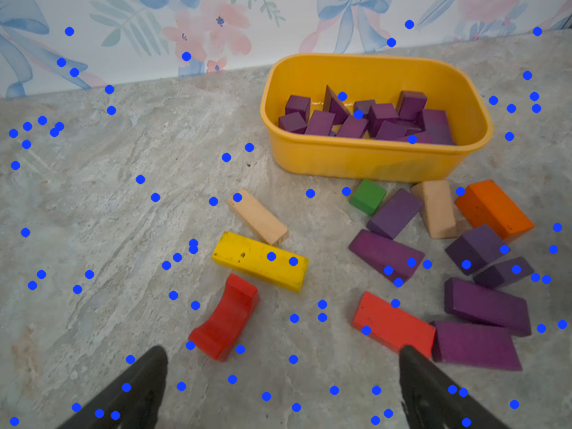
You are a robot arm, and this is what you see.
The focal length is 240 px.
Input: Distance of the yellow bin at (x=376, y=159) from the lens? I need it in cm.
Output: The depth is 25.7 cm.
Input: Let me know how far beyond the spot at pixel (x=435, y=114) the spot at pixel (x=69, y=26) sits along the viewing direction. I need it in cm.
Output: 6.8 cm more distance.
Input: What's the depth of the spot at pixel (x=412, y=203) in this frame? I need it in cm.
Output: Roughly 26.1 cm from the viewpoint.
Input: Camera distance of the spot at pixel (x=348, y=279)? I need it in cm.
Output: Close to 23.4 cm.
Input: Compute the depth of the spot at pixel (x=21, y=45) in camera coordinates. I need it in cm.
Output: Estimated at 38.1 cm.
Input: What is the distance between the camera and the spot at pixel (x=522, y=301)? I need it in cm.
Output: The spot at pixel (x=522, y=301) sits about 21.0 cm away.
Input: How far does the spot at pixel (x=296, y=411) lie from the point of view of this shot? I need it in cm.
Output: About 18.1 cm from the camera.
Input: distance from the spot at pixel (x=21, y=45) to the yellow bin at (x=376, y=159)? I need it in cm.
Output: Around 56.5 cm.
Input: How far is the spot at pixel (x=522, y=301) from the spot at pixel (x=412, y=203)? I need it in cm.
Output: That's roughly 11.9 cm.
